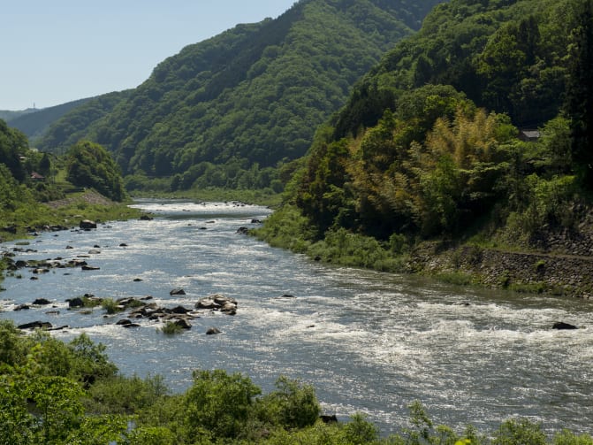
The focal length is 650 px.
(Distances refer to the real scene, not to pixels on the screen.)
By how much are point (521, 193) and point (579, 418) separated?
34233 mm

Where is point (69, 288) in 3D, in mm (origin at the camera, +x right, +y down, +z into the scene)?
(-19171, 5597, 54981)

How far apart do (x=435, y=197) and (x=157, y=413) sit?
43.6m

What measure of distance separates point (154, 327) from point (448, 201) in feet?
104

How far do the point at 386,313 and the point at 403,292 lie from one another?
7920 mm

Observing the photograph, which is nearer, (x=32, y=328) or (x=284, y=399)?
(x=284, y=399)

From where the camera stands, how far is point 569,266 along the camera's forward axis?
46.9 metres

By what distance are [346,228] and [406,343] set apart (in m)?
43.2

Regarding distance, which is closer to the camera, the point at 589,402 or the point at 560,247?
the point at 589,402

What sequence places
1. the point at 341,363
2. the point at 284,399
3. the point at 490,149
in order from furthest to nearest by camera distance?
1. the point at 490,149
2. the point at 341,363
3. the point at 284,399

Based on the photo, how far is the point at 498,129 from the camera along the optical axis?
204ft

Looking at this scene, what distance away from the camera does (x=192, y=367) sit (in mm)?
32054

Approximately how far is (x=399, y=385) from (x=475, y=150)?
37.9m

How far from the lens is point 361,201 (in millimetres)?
74927

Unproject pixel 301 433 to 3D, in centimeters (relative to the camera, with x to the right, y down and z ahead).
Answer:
(18, 706, 2176)

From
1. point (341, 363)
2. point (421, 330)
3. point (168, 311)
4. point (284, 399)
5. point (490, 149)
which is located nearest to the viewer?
point (284, 399)

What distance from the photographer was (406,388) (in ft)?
91.6

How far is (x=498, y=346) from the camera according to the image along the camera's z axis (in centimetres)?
3380

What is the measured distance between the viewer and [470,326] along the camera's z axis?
38.3 meters

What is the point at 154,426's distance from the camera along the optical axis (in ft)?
68.5

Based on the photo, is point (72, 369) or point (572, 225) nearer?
point (72, 369)

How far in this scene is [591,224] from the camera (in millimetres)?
48431

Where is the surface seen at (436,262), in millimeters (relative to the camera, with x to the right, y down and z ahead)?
(12579, 3582, 58311)
